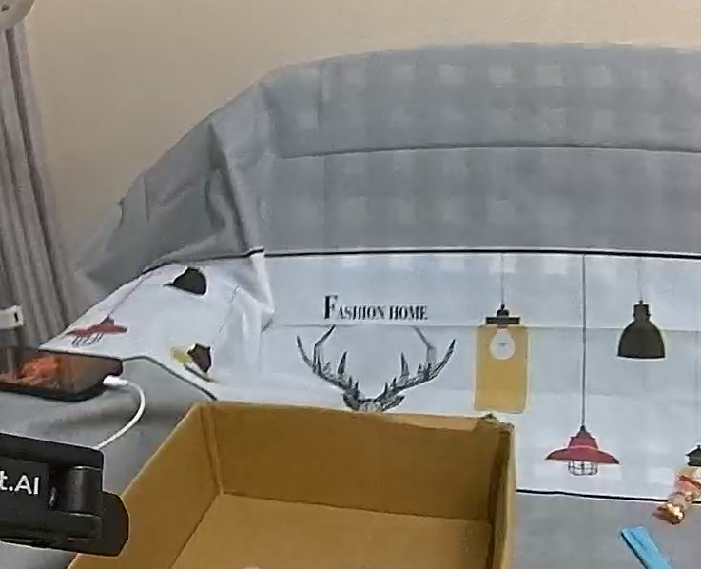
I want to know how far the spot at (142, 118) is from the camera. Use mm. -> Approx. 1122 mm.
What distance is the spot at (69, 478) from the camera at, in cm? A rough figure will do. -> Approx. 16 cm.
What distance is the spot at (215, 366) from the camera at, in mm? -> Approx. 755 mm.
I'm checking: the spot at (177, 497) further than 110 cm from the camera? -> No.
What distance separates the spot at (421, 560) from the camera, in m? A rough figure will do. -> Approx. 0.55 m.
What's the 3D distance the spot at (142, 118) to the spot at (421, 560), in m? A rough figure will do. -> Approx. 0.86 m.
